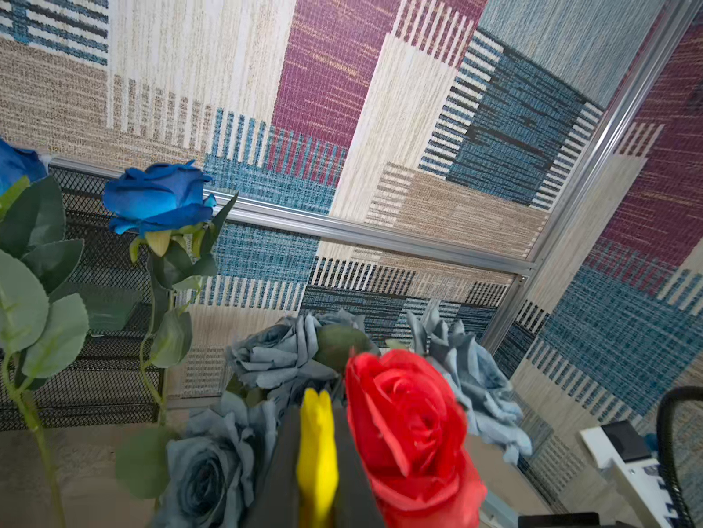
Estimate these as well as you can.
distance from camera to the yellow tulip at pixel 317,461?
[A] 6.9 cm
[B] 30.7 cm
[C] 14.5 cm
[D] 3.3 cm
[A] 6.9 cm
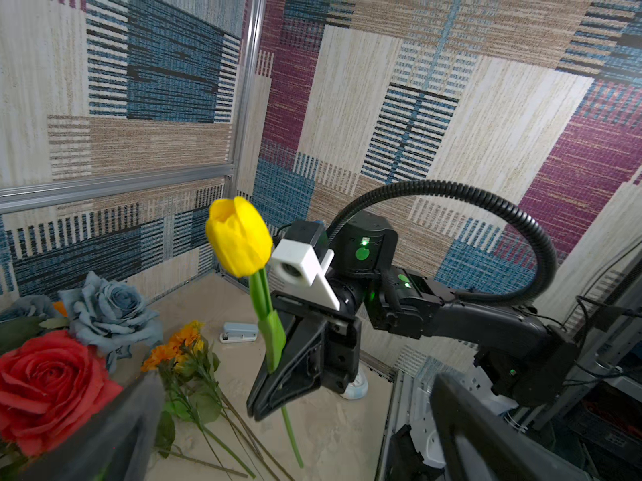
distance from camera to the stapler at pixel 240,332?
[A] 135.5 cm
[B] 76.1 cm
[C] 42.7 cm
[B] 76.1 cm
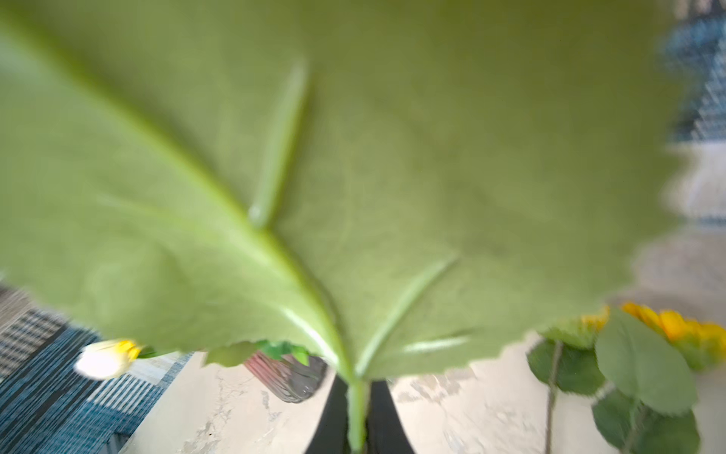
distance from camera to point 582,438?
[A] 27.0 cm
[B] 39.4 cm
[A] 27.0 cm
